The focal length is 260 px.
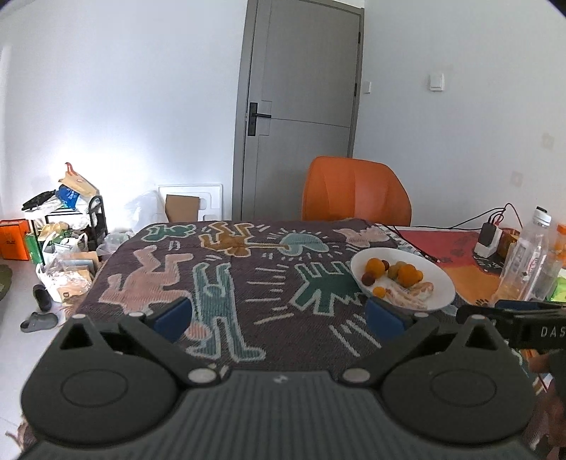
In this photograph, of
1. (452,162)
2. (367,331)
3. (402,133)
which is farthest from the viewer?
(402,133)

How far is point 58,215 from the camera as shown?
1417 millimetres

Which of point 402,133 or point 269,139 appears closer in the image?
point 402,133

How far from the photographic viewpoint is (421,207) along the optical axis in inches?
48.20

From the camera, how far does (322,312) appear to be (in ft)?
1.256

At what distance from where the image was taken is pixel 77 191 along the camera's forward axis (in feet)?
4.592

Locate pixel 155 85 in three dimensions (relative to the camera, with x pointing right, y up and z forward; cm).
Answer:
(-83.2, 101.2, 141.4)

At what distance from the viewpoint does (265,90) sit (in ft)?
5.235

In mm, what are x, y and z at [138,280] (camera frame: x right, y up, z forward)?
(-243, -76, 402)

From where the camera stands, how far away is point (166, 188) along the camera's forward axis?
1.719 meters

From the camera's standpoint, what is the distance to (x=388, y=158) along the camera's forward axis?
4.829 ft

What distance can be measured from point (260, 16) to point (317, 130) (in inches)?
37.92

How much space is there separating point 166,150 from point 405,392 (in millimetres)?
1878

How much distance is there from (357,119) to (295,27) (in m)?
0.840

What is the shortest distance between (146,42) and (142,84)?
31.7cm

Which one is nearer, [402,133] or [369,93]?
[402,133]

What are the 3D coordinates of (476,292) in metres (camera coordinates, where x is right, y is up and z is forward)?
(0.439, -0.124, 0.456)

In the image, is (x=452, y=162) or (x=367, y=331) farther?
(x=452, y=162)

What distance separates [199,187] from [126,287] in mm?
1480

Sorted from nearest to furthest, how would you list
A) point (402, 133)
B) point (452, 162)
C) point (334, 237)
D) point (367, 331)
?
point (367, 331), point (334, 237), point (452, 162), point (402, 133)

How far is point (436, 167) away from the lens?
3.580ft

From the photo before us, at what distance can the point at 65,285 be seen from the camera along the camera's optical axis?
95.2 cm

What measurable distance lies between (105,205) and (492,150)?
2.344 metres
